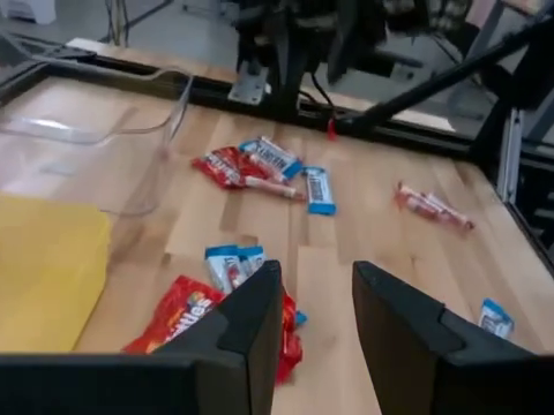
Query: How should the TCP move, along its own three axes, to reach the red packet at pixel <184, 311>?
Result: 9.1 centimeters left / 12.1 centimeters down / 15.4 centimeters forward
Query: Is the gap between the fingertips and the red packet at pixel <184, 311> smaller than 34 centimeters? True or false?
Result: True
